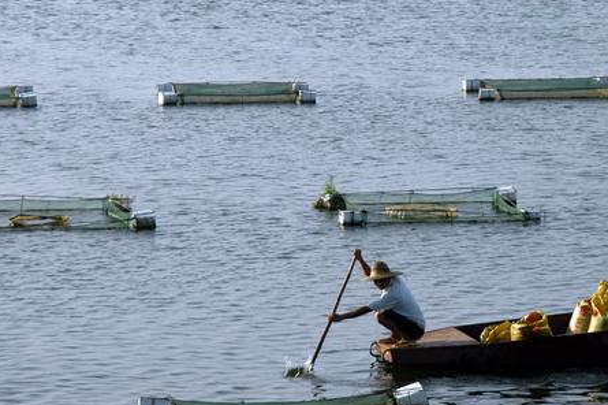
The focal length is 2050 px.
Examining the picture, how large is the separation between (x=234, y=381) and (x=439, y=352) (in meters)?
4.77

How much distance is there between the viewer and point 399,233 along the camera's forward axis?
2428 inches

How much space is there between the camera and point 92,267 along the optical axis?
58.0 meters

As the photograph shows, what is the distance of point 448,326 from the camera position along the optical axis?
51610 mm

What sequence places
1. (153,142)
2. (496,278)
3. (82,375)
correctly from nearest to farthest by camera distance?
1. (82,375)
2. (496,278)
3. (153,142)

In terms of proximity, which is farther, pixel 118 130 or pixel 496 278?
pixel 118 130

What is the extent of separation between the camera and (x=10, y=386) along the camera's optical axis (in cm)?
4688

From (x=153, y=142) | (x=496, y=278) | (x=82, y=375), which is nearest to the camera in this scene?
(x=82, y=375)

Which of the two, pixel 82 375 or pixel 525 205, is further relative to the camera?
pixel 525 205

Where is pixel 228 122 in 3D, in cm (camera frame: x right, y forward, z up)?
(-291, 7926, 309)

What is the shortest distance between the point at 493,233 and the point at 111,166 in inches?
636

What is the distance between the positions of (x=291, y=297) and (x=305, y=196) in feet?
39.8

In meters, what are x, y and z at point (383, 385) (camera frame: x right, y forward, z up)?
(1.82, 47.09, -4.19)

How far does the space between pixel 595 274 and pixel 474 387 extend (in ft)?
37.5

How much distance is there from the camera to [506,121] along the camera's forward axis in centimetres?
7878

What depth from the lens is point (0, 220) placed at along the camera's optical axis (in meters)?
62.8

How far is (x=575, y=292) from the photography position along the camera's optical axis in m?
55.2

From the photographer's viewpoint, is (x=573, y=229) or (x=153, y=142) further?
(x=153, y=142)

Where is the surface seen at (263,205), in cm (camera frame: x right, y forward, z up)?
(-131, 6554, -11)

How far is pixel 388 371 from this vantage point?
4793 centimetres

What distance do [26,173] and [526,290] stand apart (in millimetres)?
21728

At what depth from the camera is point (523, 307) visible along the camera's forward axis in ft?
176

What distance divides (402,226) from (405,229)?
329 millimetres
